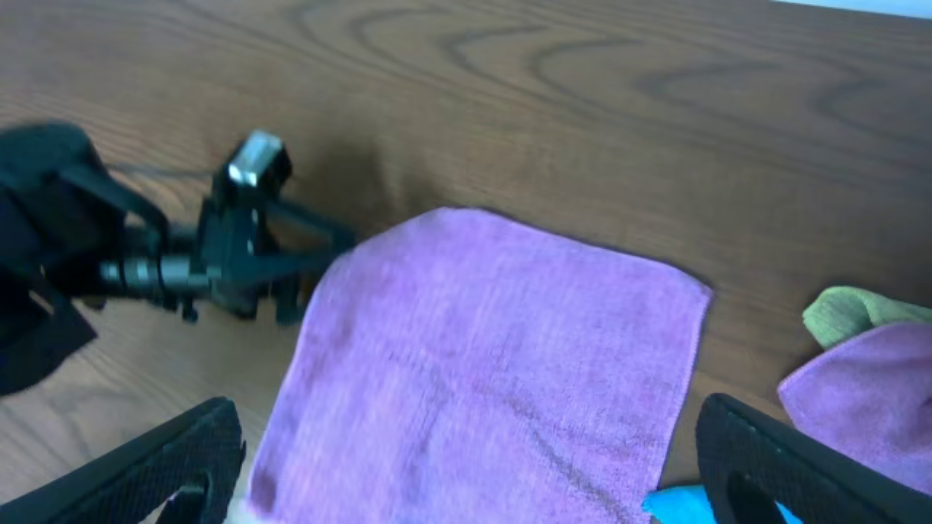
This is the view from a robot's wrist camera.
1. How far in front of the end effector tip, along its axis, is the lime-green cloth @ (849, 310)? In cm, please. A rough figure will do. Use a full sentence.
The approach-axis offset between the TCP and the lime-green cloth @ (849, 310) is 20 cm.
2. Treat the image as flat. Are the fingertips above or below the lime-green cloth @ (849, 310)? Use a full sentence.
In the image, the fingertips are below the lime-green cloth @ (849, 310).
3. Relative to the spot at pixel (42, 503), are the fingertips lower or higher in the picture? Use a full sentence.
In the picture, the fingertips appear higher than the spot at pixel (42, 503).
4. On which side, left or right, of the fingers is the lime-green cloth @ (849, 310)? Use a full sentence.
Measured against the claw, the lime-green cloth @ (849, 310) lies right.
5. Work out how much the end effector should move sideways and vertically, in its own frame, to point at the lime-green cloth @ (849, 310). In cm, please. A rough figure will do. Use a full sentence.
To line the gripper up with the lime-green cloth @ (849, 310) in its own frame, it should move 26 cm right and 9 cm down.
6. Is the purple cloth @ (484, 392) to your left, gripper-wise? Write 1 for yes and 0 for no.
0
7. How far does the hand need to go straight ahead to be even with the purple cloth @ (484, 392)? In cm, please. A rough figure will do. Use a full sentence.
The fingertips would draw level with the purple cloth @ (484, 392) after a forward move of 22 cm.
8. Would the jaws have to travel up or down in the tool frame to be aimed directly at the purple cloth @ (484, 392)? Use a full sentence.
For pointing at the purple cloth @ (484, 392), the required vertical shift in the tool frame is down.
